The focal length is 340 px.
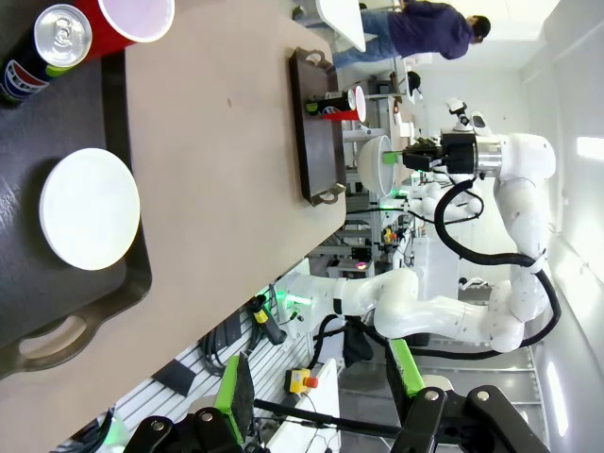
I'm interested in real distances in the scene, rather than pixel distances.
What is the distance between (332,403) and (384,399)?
7.075 feet

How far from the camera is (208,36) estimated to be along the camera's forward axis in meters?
0.477

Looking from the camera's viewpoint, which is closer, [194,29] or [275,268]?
[194,29]

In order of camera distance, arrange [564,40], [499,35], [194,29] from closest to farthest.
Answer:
[194,29] < [564,40] < [499,35]

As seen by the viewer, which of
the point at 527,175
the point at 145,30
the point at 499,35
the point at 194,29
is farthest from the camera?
the point at 499,35

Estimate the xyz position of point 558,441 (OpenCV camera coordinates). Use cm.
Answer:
(249.2, 203.2, 216.2)

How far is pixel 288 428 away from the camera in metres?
0.869

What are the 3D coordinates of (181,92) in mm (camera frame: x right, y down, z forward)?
(-171, -199, 440)

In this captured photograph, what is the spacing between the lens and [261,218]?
0.655 meters

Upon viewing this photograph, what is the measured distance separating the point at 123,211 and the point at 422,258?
243.6cm

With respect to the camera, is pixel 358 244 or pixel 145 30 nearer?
pixel 145 30

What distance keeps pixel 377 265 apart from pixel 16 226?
2.927m

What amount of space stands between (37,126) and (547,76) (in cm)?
466.9

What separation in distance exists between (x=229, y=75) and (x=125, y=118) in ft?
0.865

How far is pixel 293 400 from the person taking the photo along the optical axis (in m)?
1.029

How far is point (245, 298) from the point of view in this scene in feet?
2.010

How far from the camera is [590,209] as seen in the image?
2428 mm

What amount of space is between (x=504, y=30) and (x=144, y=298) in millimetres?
4605

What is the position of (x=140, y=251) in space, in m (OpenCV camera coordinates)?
(-0.188, 0.023, 0.369)

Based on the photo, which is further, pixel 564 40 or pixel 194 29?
pixel 564 40

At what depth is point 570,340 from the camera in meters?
2.587

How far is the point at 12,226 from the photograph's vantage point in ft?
0.780

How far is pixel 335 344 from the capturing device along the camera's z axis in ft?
7.936
